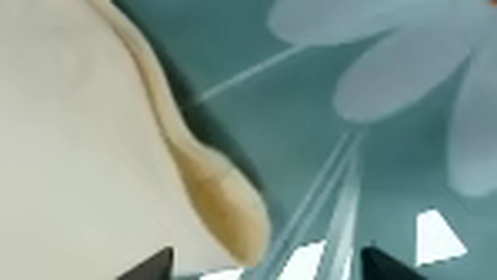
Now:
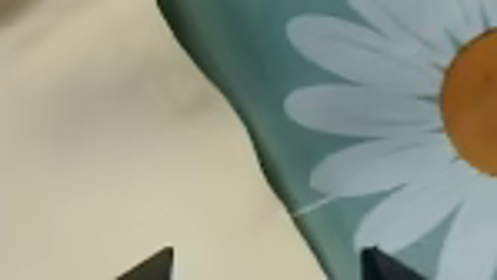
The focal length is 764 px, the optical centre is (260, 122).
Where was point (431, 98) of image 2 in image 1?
out of view
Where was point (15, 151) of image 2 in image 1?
out of view
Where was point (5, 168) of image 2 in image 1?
out of view
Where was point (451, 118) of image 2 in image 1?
out of view
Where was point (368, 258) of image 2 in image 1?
on the gripper
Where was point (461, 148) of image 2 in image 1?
out of view
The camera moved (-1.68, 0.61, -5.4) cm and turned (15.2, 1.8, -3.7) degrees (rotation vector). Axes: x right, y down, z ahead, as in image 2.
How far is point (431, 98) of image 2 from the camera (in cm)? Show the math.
Same point in image 1: out of view, so can't triangulate
Estimated depth: about 18.6 cm
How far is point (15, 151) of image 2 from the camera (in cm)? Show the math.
Same point in image 1: out of view, so can't triangulate
Estimated depth: about 26.0 cm
